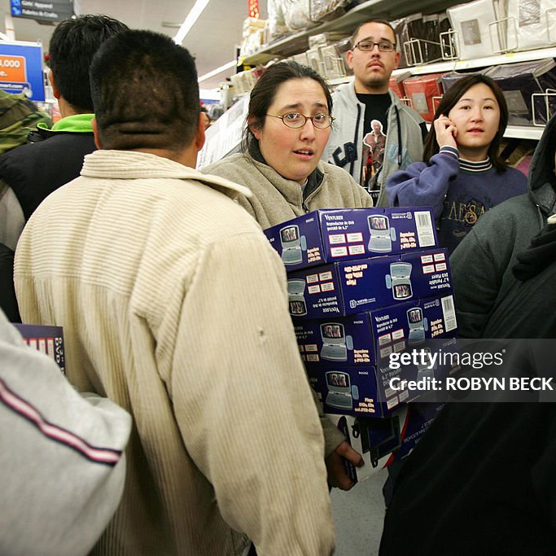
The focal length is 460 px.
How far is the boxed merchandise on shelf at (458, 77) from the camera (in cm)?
249.0
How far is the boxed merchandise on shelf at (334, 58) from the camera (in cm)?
378.6
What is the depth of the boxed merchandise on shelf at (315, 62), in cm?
405.9
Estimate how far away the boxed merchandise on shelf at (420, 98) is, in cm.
277.1
